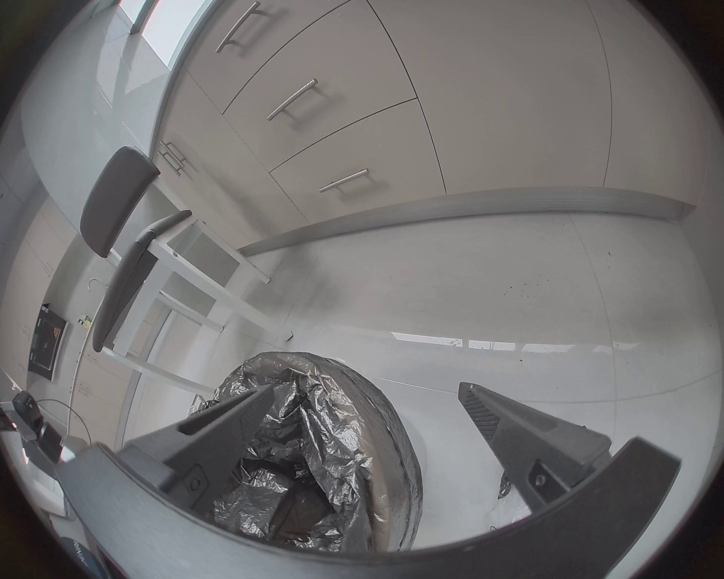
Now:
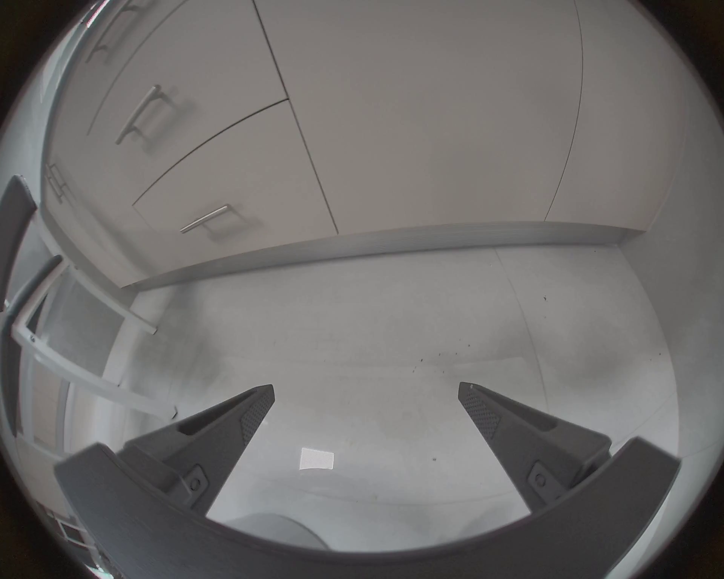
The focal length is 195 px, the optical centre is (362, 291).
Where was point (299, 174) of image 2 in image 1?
[422, 149]
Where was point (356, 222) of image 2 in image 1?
[460, 185]
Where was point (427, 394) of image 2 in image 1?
[516, 312]
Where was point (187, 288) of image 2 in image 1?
[300, 248]
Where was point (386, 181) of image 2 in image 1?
[484, 154]
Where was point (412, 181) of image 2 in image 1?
[502, 154]
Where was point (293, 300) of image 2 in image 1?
[405, 249]
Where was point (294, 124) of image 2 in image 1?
[421, 114]
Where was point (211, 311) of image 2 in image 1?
[328, 261]
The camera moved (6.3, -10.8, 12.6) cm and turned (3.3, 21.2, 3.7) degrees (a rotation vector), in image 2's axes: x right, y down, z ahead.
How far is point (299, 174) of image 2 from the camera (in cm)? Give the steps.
In image 1: (422, 149)
Lens distortion: too large to triangulate
Depth by eye ≈ 25.3 cm
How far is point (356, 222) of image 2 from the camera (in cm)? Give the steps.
In image 1: (460, 185)
Lens distortion: too large to triangulate
Depth by eye ≈ 32.3 cm
